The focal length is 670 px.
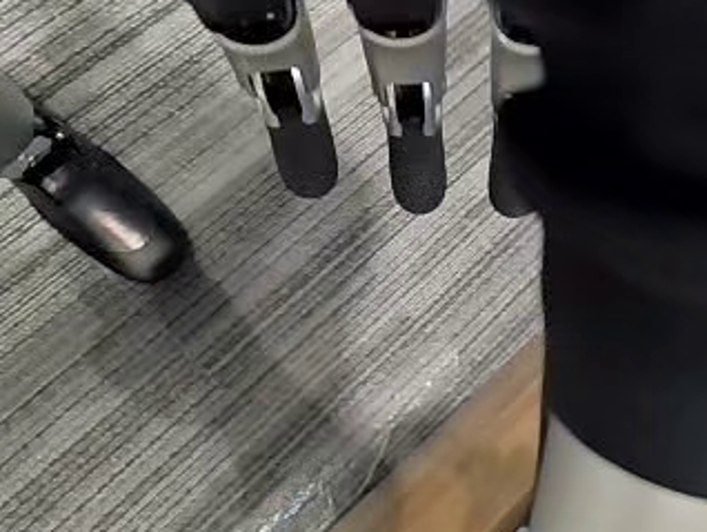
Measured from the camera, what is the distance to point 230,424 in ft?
2.025

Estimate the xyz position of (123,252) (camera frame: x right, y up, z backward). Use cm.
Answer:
(-18.4, 0.7, -61.7)

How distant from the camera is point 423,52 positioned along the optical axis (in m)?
0.154

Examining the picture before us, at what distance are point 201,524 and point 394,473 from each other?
17.3 centimetres

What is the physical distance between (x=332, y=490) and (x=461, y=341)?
0.186 meters

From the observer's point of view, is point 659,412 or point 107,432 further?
point 107,432

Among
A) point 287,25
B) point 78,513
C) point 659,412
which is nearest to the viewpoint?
point 659,412

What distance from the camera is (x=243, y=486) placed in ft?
1.989

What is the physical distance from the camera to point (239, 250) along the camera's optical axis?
2.121 ft

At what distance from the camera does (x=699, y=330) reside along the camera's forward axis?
2.53 inches

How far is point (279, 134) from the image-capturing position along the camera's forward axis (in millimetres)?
180

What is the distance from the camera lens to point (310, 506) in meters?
0.605

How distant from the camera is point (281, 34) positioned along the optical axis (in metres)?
0.146

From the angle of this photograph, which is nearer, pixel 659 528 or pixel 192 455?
pixel 659 528

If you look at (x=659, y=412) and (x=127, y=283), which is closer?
(x=659, y=412)

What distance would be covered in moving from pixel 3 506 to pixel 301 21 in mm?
578

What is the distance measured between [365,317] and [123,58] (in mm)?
298

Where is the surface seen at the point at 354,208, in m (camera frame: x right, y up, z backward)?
(0.004, 0.053, -0.664)

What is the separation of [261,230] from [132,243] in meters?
0.105

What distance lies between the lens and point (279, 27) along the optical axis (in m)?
0.144

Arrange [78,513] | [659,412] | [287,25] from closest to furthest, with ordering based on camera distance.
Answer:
[659,412] < [287,25] < [78,513]

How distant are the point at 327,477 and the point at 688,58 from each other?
1.960 feet

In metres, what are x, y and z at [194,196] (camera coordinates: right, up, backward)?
(-0.134, 0.056, -0.650)
